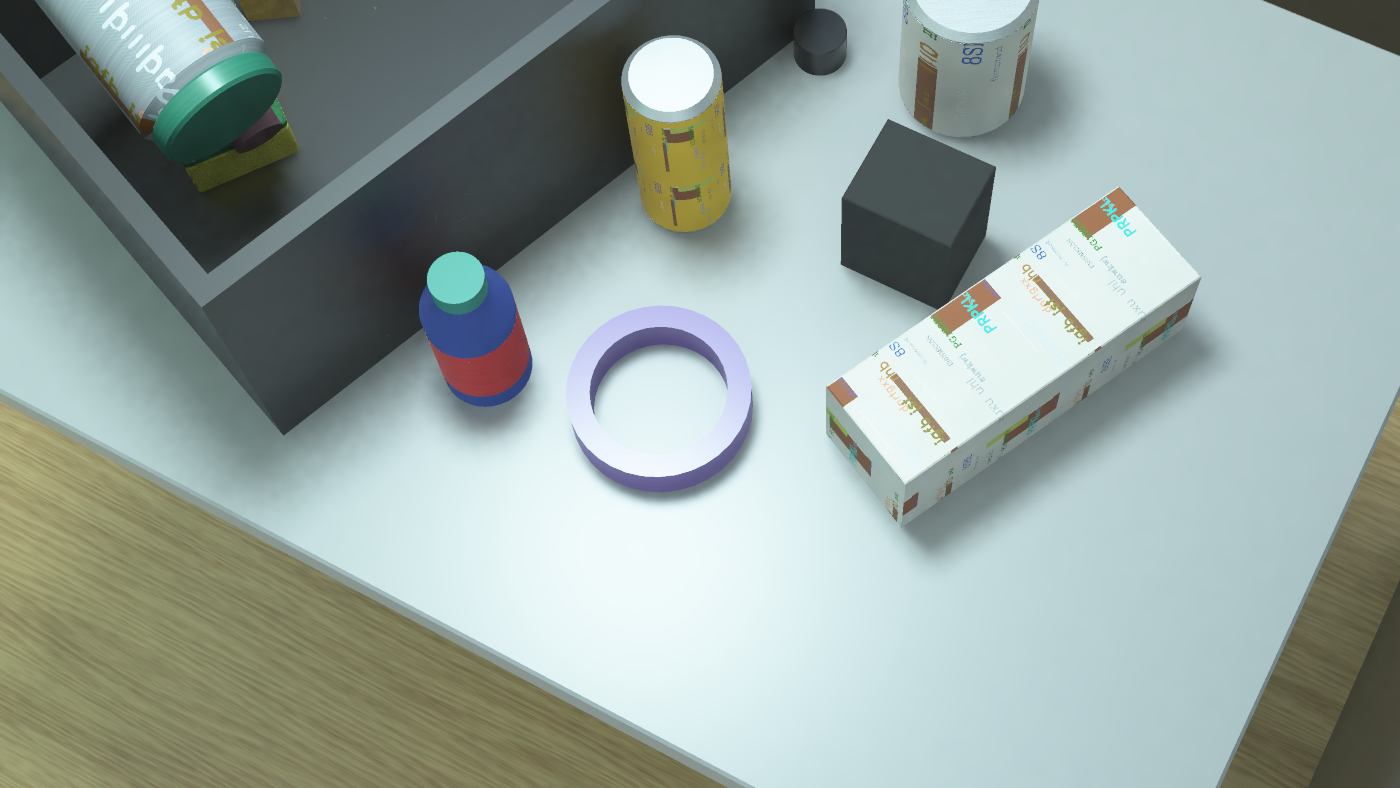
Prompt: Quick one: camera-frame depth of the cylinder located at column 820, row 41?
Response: 49.0in

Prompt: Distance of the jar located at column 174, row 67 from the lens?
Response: 43.2in

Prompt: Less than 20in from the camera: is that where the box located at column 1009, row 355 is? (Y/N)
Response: N

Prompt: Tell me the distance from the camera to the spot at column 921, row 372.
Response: 43.8in

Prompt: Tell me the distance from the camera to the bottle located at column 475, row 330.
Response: 43.9in

